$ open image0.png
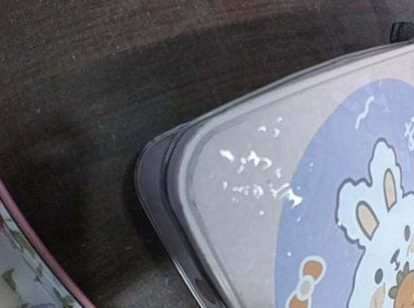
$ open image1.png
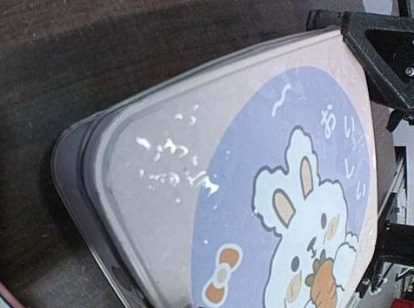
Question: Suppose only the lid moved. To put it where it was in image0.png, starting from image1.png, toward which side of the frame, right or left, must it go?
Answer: Right

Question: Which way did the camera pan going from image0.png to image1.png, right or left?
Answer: Right

